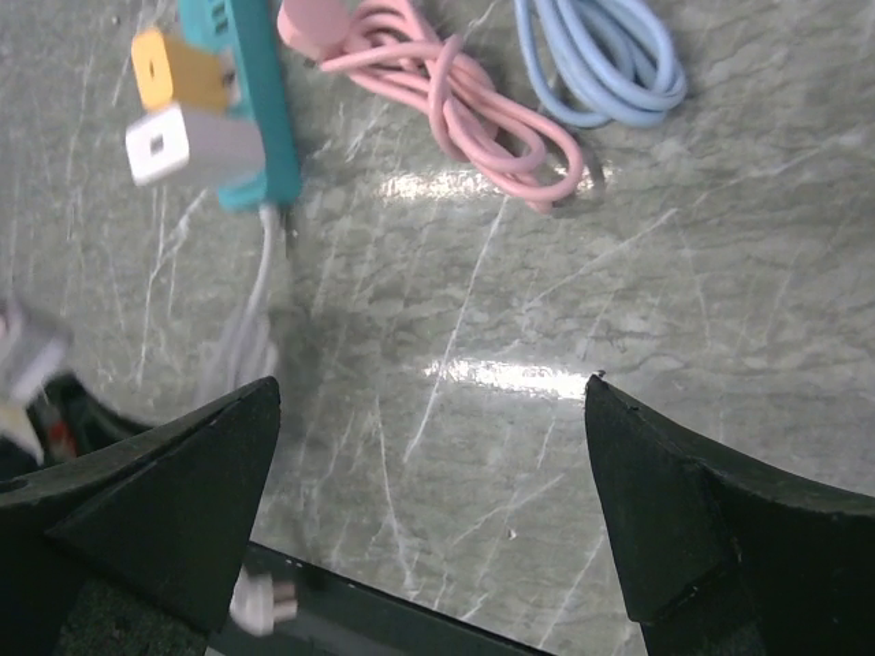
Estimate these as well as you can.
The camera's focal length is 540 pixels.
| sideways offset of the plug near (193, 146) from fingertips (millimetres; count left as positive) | 137 |
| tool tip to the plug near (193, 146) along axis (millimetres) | 183 |
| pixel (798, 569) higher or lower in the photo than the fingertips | lower |
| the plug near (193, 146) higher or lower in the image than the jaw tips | higher |
